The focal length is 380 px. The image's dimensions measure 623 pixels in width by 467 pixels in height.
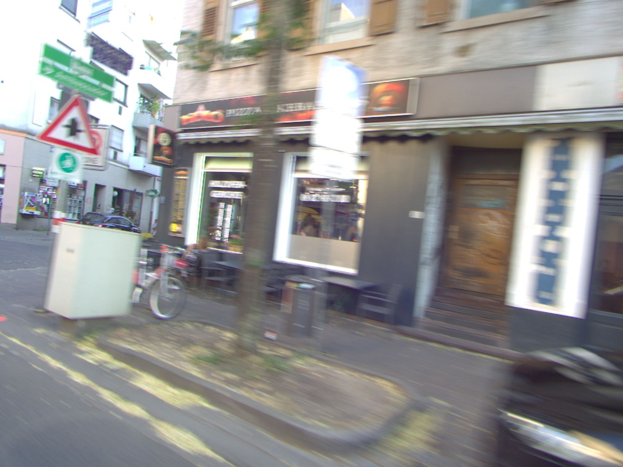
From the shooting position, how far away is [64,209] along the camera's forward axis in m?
21.8

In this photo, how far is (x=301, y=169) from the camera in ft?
27.2

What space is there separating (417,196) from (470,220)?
1.40 meters

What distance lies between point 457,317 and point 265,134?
4459mm

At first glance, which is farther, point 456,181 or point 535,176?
point 456,181

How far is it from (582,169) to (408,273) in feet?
9.49

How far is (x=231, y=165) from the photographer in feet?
31.1

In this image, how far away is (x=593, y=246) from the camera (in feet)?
18.0

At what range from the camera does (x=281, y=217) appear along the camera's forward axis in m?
8.13

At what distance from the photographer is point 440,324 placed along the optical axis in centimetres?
623

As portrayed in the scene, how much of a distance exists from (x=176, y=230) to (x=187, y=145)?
2.08m

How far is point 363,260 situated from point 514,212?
2.78m

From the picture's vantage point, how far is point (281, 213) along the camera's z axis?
8144mm

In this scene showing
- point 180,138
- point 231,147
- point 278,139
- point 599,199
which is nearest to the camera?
point 278,139

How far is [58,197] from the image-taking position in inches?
836

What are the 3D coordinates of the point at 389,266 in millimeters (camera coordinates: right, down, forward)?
(1382, 565, 6745)

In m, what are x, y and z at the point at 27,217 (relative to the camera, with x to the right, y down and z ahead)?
(-13.92, -0.74, 19.23)

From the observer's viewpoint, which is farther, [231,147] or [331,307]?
[231,147]

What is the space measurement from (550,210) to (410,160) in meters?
2.27

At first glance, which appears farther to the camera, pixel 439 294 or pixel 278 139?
pixel 439 294

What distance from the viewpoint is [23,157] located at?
1894 cm

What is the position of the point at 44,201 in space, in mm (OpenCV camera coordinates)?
(-14835, -1684, 21803)

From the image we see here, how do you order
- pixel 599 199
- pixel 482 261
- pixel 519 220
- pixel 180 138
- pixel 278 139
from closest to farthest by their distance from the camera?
pixel 278 139, pixel 599 199, pixel 519 220, pixel 482 261, pixel 180 138
